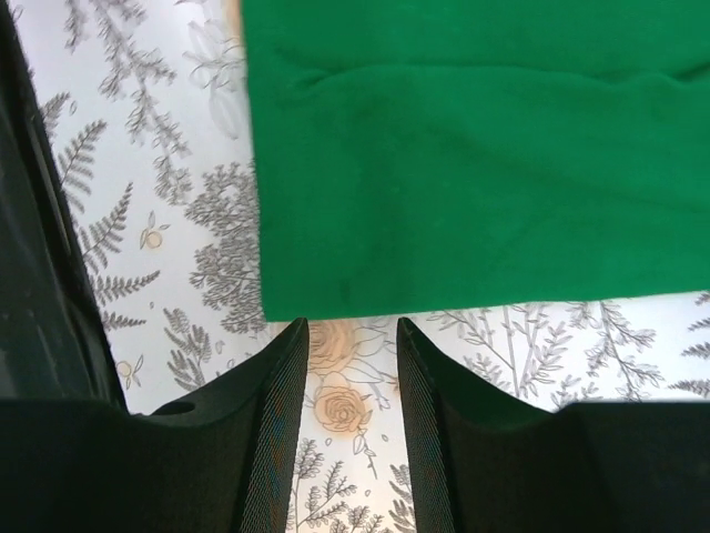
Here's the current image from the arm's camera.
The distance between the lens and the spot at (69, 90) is 19.4 centimeters.
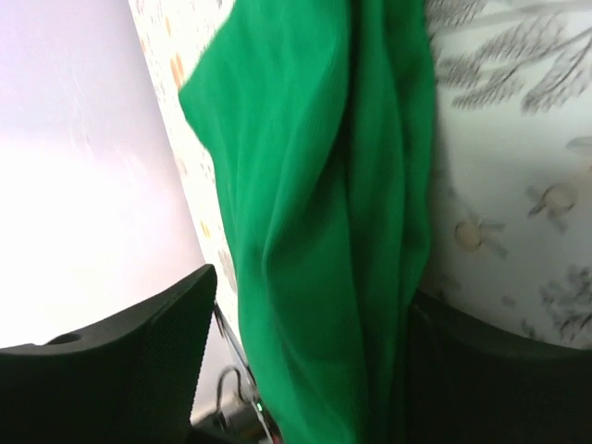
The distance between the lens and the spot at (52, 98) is 59.6 centimeters.
